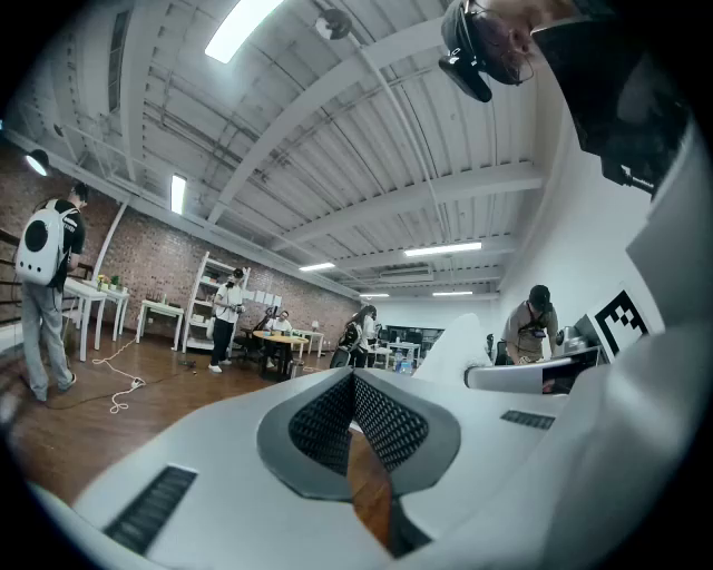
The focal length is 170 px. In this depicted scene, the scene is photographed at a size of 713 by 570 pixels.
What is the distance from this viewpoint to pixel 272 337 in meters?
2.425

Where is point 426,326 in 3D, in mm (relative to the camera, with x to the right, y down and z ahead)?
(2335, 1465, 5134)

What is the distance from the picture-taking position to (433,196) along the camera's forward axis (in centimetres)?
167.5

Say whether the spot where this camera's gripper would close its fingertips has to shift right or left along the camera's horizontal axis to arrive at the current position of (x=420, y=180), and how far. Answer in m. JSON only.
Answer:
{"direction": "right", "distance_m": 0.871}

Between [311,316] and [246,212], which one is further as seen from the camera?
[311,316]

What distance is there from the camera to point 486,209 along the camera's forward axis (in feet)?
7.052

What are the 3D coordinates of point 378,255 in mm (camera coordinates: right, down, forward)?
(605, -676, 4214)

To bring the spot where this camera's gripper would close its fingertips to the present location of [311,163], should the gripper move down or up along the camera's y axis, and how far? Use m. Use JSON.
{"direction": "up", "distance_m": 1.600}

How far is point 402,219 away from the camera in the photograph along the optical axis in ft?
9.230

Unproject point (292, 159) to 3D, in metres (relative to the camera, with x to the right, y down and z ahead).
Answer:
(-0.805, -1.594, 1.832)

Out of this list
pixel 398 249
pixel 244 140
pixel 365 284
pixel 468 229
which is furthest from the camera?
pixel 365 284

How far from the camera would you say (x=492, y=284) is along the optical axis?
4605 millimetres

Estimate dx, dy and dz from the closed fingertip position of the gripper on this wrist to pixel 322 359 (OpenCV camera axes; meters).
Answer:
(-0.982, 2.309, 4.711)

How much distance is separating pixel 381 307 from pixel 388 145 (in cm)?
506.7

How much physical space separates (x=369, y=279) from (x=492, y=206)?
3816mm

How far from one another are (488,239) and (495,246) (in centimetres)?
19.2

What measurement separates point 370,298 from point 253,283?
150.50 inches

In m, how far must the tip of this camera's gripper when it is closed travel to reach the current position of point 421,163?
1.792

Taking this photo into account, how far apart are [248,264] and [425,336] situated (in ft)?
18.528

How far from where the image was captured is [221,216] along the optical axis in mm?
3186

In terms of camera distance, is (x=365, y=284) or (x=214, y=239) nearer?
(x=214, y=239)

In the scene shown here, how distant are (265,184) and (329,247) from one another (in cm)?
230.1

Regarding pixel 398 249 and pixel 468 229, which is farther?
pixel 398 249

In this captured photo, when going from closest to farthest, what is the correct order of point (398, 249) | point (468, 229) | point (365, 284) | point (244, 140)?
point (244, 140) < point (468, 229) < point (398, 249) < point (365, 284)

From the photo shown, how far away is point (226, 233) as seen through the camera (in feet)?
10.094

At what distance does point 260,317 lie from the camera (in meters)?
4.127

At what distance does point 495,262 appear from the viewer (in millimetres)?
3666
